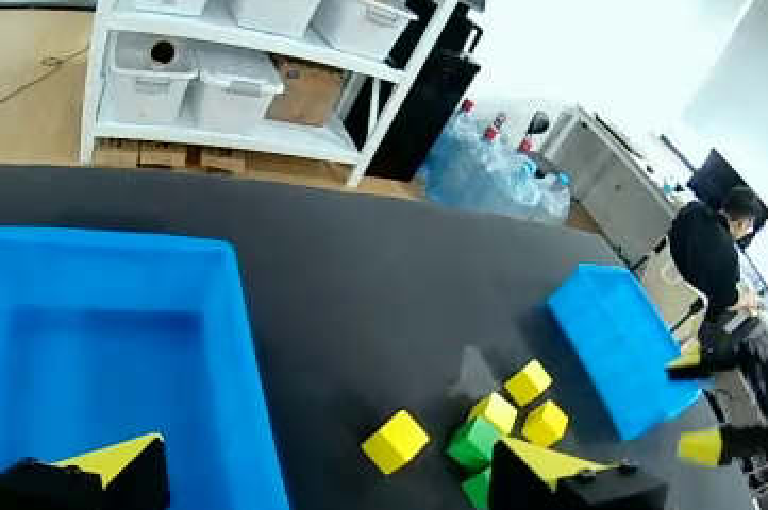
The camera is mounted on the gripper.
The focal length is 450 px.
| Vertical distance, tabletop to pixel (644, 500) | 23.1cm |
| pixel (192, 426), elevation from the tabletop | 0.0cm |
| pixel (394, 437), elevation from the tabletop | 2.8cm |
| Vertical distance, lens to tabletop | 27.5cm |
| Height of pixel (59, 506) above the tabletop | 18.8cm |
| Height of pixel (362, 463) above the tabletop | 0.0cm |
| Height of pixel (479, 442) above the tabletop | 2.8cm |
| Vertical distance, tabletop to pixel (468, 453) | 1.9cm |
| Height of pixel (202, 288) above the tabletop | 3.2cm |
